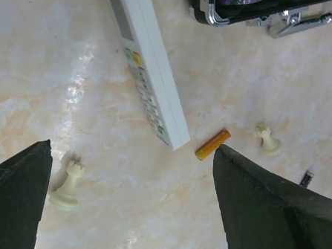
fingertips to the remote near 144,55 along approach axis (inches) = 3.8
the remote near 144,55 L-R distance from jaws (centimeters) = right by 1.1
